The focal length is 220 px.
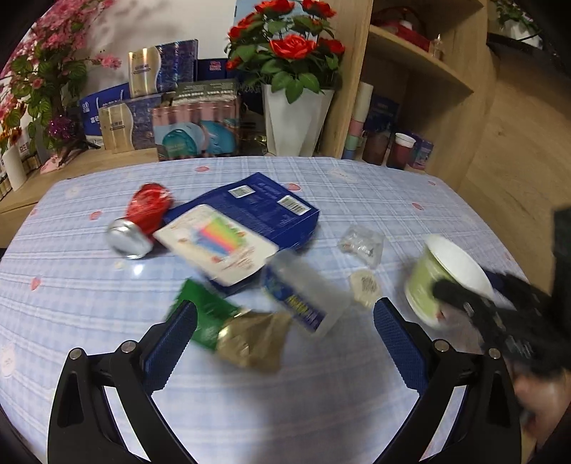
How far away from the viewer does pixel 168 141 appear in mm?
414

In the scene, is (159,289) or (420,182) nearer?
(159,289)

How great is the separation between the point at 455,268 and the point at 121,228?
13.48 inches

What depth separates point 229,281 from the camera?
0.164 metres

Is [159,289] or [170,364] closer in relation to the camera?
[170,364]

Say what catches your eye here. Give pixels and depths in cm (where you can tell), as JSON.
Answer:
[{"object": "blue label", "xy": [300, 302], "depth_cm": 17.2}, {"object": "wooden shelf", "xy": [410, 71], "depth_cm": 58.2}, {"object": "crumpled clear wrapper", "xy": [360, 243]}, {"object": "crushed red can", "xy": [142, 217], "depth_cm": 20.1}, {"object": "tabletop", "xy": [71, 285]}, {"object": "small round seal", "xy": [363, 285], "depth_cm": 23.2}]

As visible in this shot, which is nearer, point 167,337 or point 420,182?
point 167,337

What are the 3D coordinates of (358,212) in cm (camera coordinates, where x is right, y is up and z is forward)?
(12.3, 4.0, 34.8)

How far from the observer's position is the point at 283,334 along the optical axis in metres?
0.182

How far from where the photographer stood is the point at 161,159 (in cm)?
43.9

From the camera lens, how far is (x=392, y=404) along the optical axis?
0.139 m

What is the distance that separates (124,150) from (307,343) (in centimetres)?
73.1

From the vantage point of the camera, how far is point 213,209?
9.31 inches

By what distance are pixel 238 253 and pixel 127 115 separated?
61.7 centimetres

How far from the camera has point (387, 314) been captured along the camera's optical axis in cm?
9.2

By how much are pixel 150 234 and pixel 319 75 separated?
1.436 ft

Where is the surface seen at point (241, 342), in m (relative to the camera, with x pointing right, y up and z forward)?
(-0.035, -0.087, 0.165)

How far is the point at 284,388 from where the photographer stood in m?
0.152
